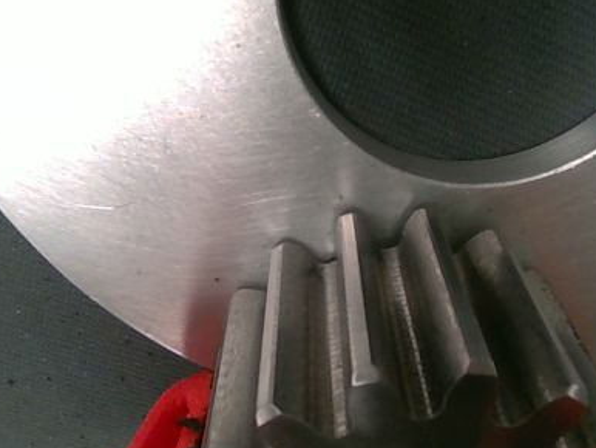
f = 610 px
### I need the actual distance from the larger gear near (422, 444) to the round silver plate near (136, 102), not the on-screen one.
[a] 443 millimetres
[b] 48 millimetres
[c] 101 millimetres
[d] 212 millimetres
b

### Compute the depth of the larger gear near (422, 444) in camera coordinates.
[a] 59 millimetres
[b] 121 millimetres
a

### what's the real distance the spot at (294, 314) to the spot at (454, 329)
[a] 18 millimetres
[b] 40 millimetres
a

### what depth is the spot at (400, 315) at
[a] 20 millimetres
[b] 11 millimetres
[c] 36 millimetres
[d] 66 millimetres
d

